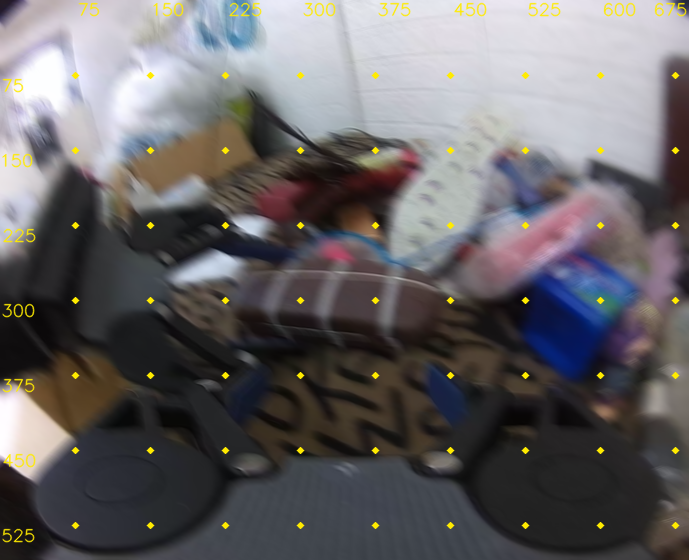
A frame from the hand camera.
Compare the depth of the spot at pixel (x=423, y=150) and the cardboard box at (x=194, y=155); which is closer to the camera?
The spot at pixel (x=423, y=150).
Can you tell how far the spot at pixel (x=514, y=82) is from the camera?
Roughly 374mm.
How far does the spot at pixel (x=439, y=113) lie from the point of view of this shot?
Roughly 508mm.
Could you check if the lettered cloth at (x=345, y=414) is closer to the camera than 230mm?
Yes.
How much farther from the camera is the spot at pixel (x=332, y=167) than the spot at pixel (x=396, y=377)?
Roughly 142mm.
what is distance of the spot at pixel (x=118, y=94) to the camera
Roughly 608mm.
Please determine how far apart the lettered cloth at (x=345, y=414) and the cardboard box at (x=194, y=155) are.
Roughly 749mm.
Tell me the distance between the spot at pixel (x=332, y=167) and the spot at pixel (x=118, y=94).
Roughly 839mm.
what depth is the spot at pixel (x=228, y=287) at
Roughly 287mm.
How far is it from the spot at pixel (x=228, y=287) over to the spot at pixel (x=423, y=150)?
Roughly 235mm.
